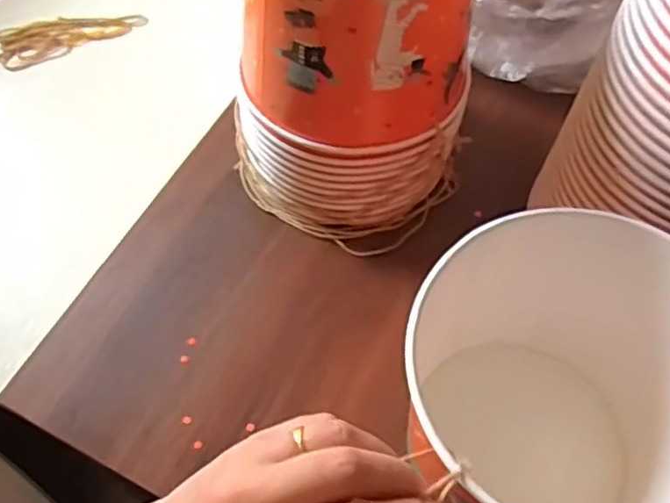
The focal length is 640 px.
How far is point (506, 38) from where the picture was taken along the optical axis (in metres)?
0.55

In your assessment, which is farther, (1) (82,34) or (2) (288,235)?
(1) (82,34)

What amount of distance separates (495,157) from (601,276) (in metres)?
0.25

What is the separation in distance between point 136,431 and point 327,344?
0.14 meters

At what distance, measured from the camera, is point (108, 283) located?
455 mm

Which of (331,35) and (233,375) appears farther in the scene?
(233,375)

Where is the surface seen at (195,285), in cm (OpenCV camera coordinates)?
(-10.2, 2.5, 45.3)

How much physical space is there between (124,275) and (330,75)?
0.21 meters

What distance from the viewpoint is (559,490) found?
0.40 metres

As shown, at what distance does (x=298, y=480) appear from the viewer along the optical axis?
0.22 metres

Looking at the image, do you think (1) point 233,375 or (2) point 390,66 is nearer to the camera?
(2) point 390,66

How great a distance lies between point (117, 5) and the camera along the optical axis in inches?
25.25

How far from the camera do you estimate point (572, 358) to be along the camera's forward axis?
0.39m

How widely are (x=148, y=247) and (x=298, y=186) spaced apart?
0.12m

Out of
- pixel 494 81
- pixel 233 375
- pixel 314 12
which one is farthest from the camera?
pixel 494 81

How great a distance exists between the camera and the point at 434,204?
1.654 ft

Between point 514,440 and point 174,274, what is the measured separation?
259mm

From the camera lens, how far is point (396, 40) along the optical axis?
1.216 ft

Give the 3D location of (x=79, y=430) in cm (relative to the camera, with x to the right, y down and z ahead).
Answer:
(-16.5, 11.5, 39.0)

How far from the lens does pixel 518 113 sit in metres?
0.57

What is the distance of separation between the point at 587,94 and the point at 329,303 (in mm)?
214

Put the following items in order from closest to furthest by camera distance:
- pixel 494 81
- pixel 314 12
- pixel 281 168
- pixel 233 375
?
pixel 314 12, pixel 233 375, pixel 281 168, pixel 494 81

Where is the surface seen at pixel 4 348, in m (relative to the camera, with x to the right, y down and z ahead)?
(-0.234, 0.068, 0.429)
